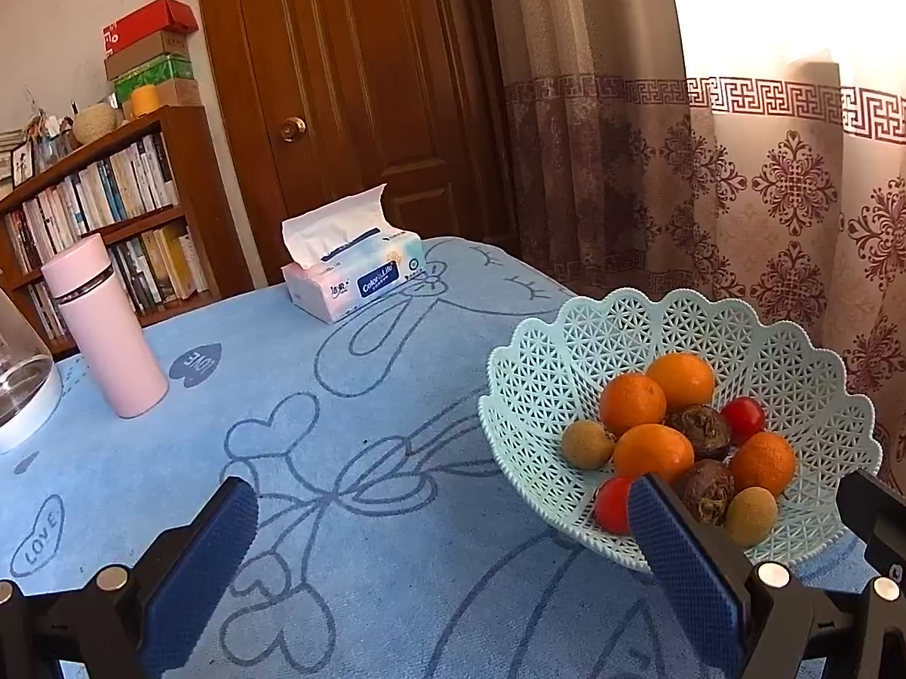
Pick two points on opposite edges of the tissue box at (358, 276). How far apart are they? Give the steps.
True size ≈ 6.4 cm
Endpoints: (346, 244), (369, 302)
Apparent size = √((369 - 346)² + (302 - 244)²) = 62 px
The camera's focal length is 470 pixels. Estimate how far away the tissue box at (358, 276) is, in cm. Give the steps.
Distance from the camera = focal length · true size / apparent size = 470 · 6.4 / 62 = 48.5 cm
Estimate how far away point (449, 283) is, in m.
0.46
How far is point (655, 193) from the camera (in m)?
0.81
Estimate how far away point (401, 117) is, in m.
1.18
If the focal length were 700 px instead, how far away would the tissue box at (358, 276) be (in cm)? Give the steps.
Distance from the camera = focal length · true size / apparent size = 700 · 6.4 / 62 = 72.3 cm
